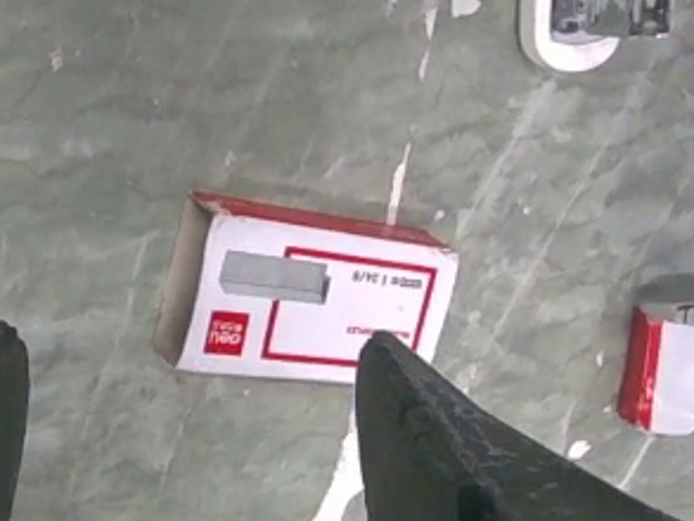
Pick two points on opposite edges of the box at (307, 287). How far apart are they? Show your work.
Real span ≈ 3.9 cm
Edge pixels: (292, 377), (321, 214)
Apparent span = √((321 − 292)² + (377 − 214)²) = 166 px
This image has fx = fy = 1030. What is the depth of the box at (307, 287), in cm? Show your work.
Distance from the camera = focal length × real span ÷ apparent span = 1030 × 3.9 ÷ 166 = 24.2 cm
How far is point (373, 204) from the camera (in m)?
0.258
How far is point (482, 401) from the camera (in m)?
0.289
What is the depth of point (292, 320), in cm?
23.7
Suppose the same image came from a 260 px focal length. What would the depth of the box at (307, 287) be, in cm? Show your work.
Distance from the camera = focal length × real span ÷ apparent span = 260 × 3.9 ÷ 166 = 6.1 cm
